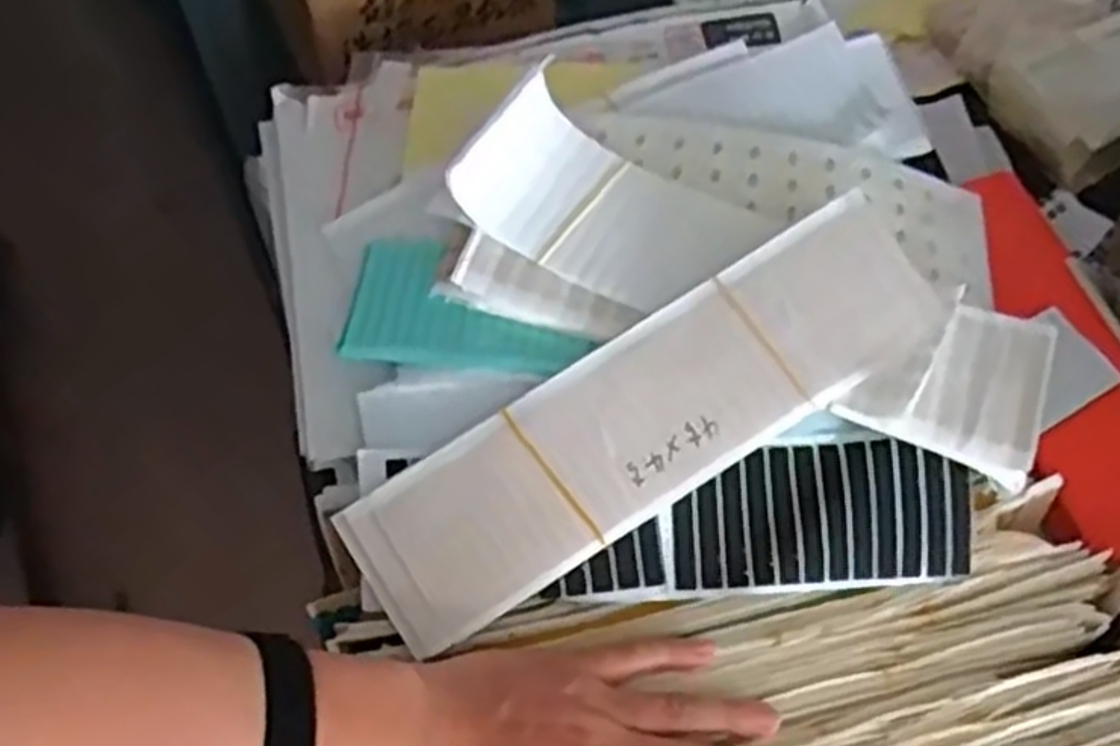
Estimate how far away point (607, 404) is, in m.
0.49
